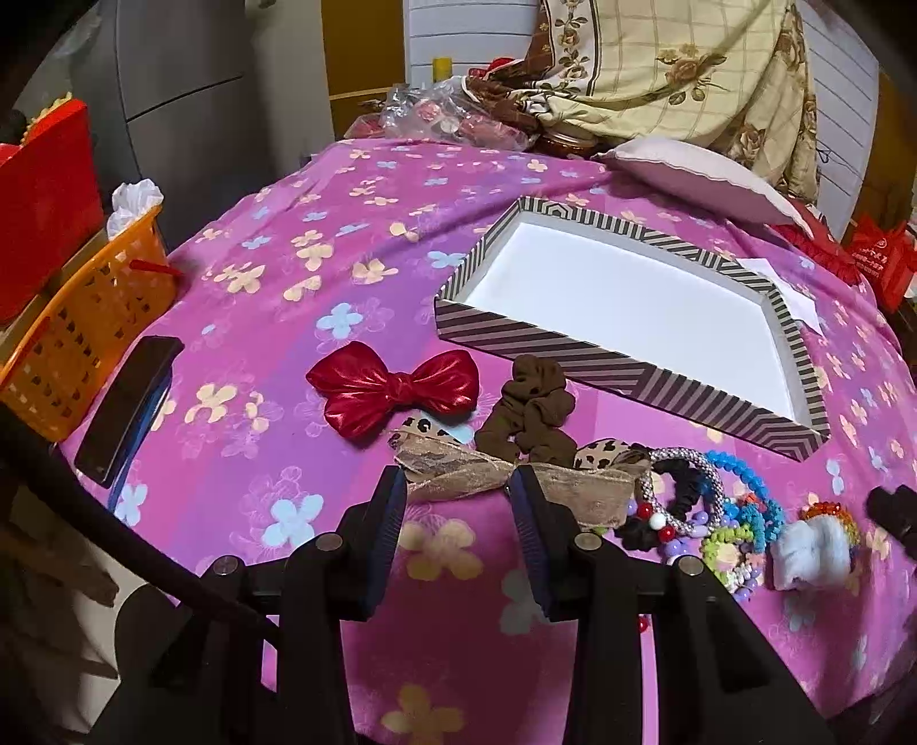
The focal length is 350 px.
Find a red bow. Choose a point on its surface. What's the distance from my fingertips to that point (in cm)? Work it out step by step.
Where the fingertips would meet: at (458, 477), depth ≈ 13.1 cm
Red bow: at (361, 391), depth ≈ 20.8 cm
Forward = object depth - fingertip depth = 20.8 - 13.1 = 7.7 cm
Right of the fingertips ≈ -5.9 cm
Down from the fingertips ≈ -3.1 cm
Straight-line distance = √(forward² + right² + down²) = √(7.7² + (-5.9)² + (-3.1)²) = 10.2 cm
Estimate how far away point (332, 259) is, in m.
0.319
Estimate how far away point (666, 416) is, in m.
0.216
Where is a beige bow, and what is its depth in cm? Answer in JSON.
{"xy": [444, 469], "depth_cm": 16.4}
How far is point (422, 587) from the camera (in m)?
0.154
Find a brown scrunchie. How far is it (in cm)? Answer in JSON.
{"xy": [536, 404], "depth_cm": 19.2}
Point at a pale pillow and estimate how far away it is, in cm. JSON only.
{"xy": [695, 174], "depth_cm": 38.9}
